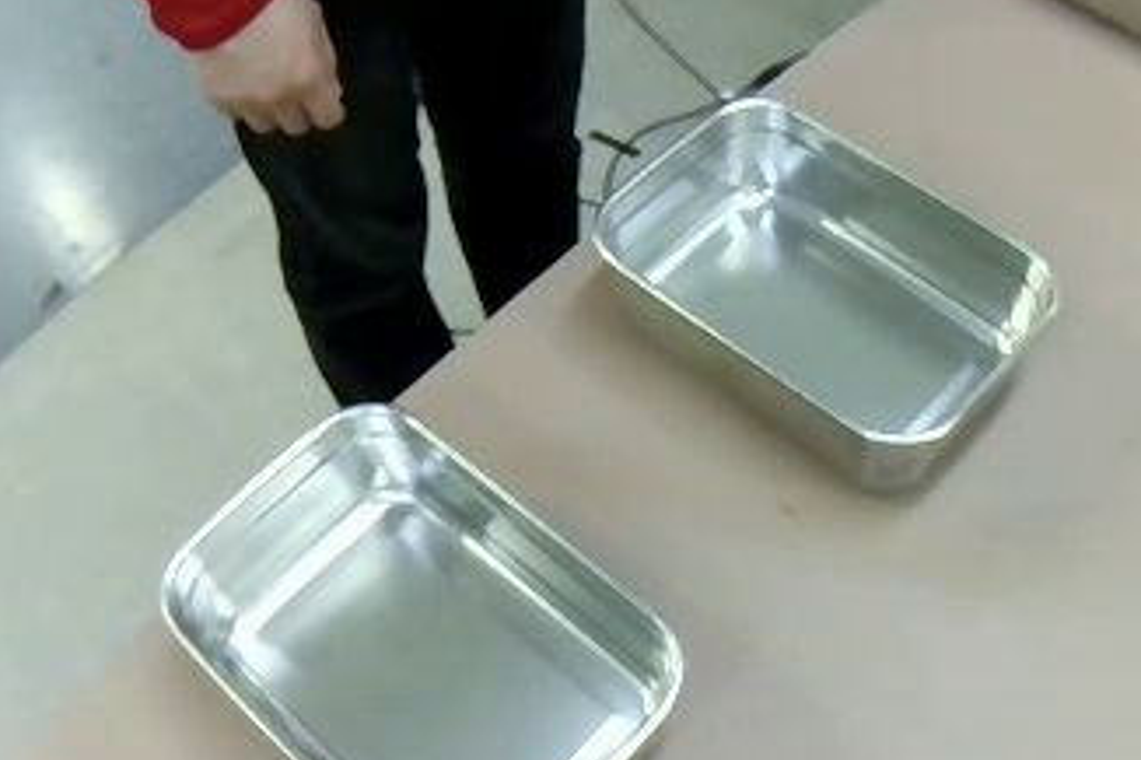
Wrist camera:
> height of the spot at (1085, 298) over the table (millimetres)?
0
